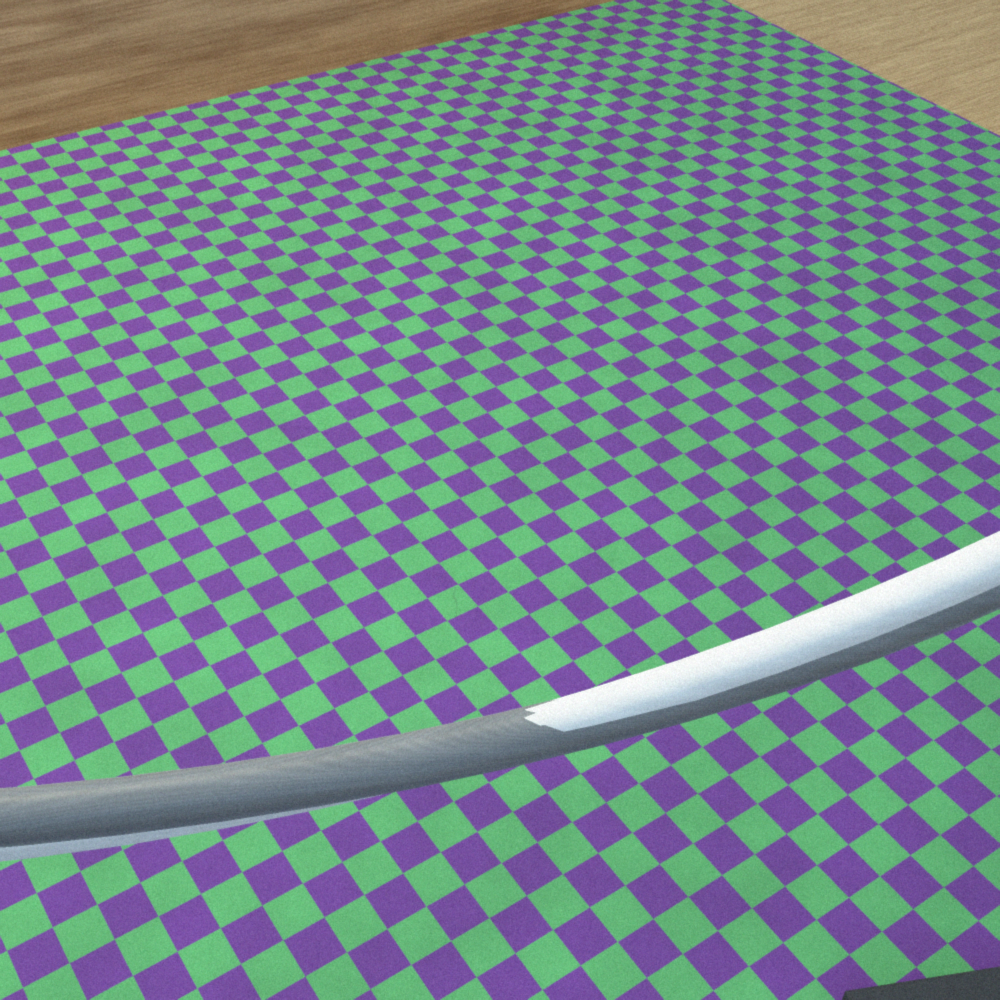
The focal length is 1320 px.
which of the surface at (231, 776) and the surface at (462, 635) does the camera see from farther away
The surface at (462, 635)

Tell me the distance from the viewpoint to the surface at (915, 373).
79.8 cm

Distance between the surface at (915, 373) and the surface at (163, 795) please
62.3 cm

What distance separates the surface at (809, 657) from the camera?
28.9 cm

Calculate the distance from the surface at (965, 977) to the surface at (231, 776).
32.6 cm

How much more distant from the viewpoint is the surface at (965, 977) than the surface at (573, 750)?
19.3 cm

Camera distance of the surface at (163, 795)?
28.5 cm

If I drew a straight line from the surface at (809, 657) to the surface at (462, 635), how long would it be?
35.2 cm

